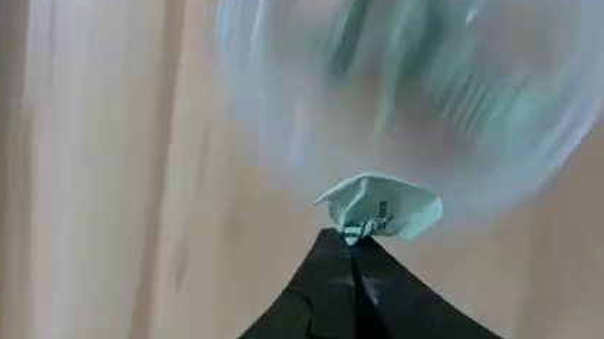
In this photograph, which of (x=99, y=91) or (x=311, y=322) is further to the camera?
(x=99, y=91)

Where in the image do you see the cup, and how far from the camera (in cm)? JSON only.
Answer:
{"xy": [420, 58], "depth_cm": 17.4}

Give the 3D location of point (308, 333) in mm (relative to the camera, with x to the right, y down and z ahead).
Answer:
(1, 22, 61)

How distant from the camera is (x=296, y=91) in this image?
0.186 meters

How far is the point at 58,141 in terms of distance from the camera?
0.694ft

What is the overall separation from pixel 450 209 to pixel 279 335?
5.20 inches

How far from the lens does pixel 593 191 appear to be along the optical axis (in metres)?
0.167

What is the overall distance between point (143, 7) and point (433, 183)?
0.455 feet

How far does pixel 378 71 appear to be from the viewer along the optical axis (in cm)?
17.8

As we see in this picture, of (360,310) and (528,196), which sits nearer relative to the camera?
(360,310)

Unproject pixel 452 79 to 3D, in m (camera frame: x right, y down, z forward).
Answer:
(0.056, -0.033, 0.173)

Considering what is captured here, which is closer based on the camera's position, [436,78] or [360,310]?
[360,310]

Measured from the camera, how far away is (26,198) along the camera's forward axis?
0.219 m

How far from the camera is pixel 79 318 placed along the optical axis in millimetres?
220

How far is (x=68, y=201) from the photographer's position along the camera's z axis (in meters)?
0.214

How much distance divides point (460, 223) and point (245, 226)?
8.7 centimetres

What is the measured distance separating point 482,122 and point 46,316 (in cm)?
21.7

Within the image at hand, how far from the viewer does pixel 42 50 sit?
208 millimetres
